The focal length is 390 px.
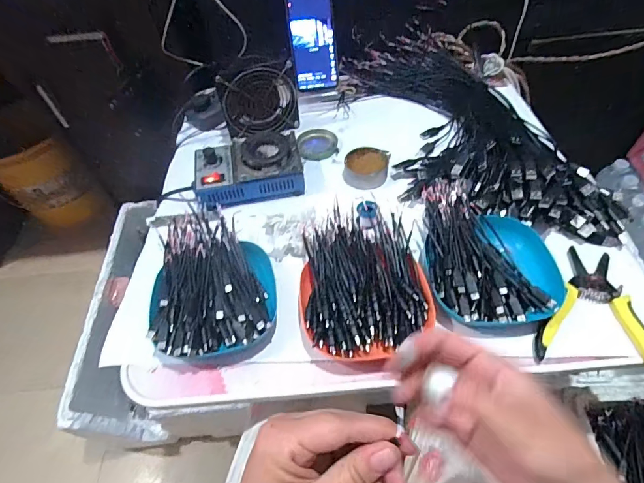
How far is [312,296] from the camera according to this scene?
41.5 cm

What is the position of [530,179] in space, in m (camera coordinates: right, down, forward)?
(0.253, -0.075, 0.468)

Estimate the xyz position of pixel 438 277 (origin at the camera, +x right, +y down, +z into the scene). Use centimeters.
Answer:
(12.7, 3.9, 41.8)

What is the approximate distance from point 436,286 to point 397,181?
0.654 feet

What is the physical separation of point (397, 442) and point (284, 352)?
21.1 centimetres

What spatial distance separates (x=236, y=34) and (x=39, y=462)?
99.3 centimetres

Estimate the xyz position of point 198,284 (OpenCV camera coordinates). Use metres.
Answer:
(-0.137, 0.048, 0.428)

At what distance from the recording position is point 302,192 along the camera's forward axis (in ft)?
1.798

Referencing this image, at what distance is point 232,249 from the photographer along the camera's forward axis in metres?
0.463

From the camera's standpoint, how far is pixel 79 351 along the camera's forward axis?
2.425 feet

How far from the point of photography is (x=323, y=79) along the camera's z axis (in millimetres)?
671

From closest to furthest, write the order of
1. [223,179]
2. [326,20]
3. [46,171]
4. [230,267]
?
1. [230,267]
2. [223,179]
3. [326,20]
4. [46,171]

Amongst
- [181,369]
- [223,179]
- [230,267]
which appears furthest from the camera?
[223,179]

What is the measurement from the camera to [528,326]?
0.401m

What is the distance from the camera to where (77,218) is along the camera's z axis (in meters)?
1.266

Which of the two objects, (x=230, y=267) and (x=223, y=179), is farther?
(x=223, y=179)

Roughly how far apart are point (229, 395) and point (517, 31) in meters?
0.742

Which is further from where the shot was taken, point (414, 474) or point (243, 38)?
point (243, 38)

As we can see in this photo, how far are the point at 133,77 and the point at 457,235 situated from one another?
0.631m

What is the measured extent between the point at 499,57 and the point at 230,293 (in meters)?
0.613

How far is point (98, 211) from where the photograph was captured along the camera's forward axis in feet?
4.240

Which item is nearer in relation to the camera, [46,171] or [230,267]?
[230,267]

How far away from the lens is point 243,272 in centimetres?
45.1
